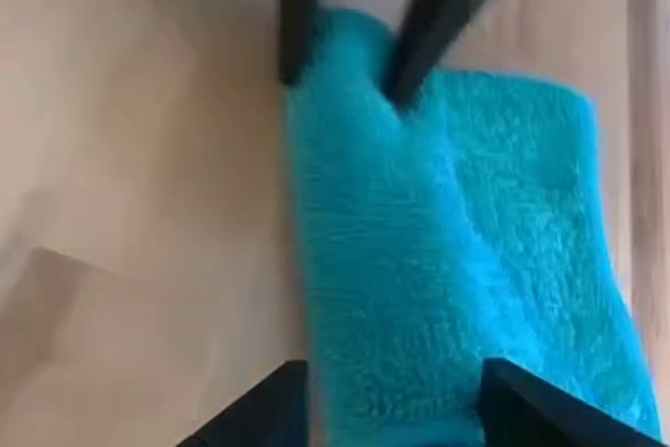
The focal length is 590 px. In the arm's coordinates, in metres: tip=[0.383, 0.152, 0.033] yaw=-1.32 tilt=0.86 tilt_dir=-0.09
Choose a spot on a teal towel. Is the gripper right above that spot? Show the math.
Teal towel: at (462, 300)
Spot straight below the gripper: (365, 401)
Gap right in the picture: about 0.019 m
Gap up in the picture: about 0.022 m
Picture right, in the arm's axes = (cos(yaw), sin(yaw)) = (cos(-1.32), sin(-1.32)) = (0.248, -0.969)
Picture up, in the arm's axes = (-sin(yaw), cos(yaw)) = (0.969, 0.248)
Move = gap right * picture right + gap up * picture up = 0.019 * (0.248, -0.969) + 0.022 * (0.969, 0.248) = (0.026, -0.013) m
New position = tip + move = (0.383, 0.152) + (0.026, -0.013) = (0.409, 0.139) m
Length of the move = sqrt(0.026^2 + (-0.013)^2) = 0.029 m
Lined up (within 0.02 m)? 0.029 >= 0.02, so no
